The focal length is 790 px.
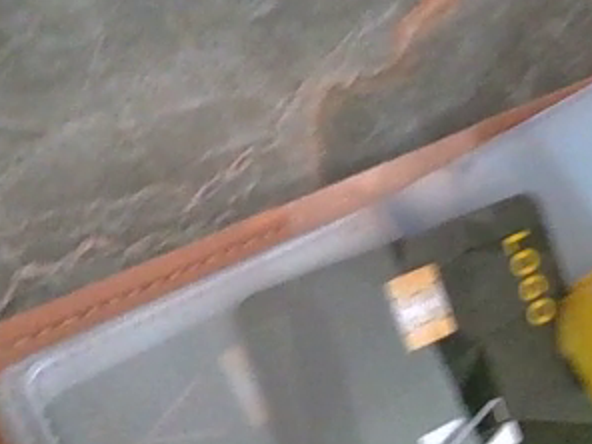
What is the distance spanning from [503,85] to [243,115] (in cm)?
5.6

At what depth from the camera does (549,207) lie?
134 mm

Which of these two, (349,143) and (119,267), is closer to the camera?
(119,267)

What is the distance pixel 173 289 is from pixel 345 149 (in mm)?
39

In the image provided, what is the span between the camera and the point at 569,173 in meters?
0.139

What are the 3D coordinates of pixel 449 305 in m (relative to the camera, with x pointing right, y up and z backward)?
(0.023, -0.012, -0.116)

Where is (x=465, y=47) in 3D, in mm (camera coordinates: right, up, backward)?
(32, 33, -149)

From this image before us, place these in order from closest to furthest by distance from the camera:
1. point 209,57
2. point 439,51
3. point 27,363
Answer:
point 27,363 → point 209,57 → point 439,51

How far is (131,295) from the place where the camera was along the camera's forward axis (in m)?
0.110

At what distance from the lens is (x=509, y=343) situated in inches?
4.67

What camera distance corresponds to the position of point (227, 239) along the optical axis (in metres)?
0.118

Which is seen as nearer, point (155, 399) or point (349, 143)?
point (155, 399)

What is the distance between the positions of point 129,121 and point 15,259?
0.026 m

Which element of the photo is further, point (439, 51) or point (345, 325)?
point (439, 51)

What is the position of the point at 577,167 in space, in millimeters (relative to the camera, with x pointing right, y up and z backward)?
(51, 10, -140)

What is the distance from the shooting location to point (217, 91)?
0.409 ft

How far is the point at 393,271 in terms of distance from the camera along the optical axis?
4.50 inches

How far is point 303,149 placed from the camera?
129 mm

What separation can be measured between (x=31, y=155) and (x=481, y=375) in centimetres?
7.1

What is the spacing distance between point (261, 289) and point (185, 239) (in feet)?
0.051

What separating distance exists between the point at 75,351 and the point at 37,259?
0.014 metres

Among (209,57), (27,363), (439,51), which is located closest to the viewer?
(27,363)

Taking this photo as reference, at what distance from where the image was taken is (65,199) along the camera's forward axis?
111 mm
